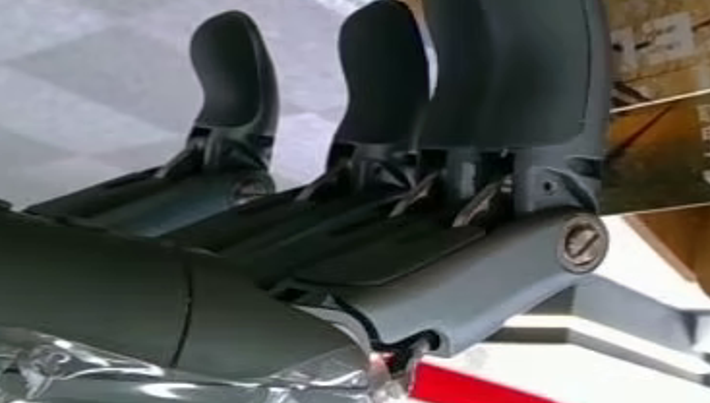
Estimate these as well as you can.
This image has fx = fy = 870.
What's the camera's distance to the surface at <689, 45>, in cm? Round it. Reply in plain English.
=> The distance between the lens and the surface at <689, 45> is 15 cm.
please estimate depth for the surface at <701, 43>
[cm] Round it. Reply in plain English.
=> The distance from the camera to the surface at <701, 43> is 14 cm.
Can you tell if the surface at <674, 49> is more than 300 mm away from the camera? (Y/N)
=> N.
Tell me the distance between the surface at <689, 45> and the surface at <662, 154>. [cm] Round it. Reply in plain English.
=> A straight line from the surface at <689, 45> to the surface at <662, 154> would be 3 cm long.
